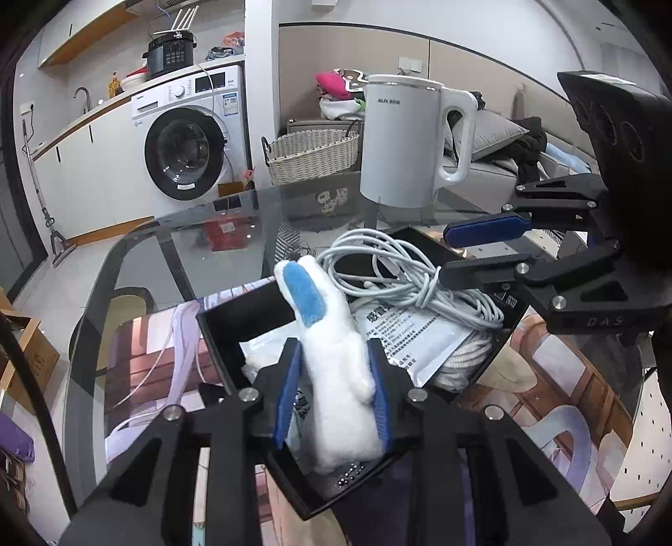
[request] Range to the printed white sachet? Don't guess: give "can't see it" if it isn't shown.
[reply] about 14.7cm
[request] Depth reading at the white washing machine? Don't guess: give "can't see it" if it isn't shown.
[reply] about 106.5cm
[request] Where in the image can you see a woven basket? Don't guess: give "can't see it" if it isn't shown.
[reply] 311,155
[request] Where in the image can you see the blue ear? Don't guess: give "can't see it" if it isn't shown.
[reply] 305,294
